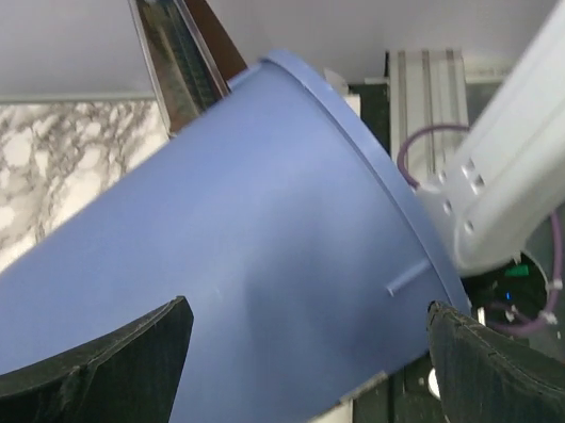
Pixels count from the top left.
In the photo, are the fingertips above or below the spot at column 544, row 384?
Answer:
Above.
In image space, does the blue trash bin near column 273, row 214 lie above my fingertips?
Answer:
Yes.
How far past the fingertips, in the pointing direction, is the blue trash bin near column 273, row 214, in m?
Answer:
0.066m.
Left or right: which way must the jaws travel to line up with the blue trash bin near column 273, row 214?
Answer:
Left.
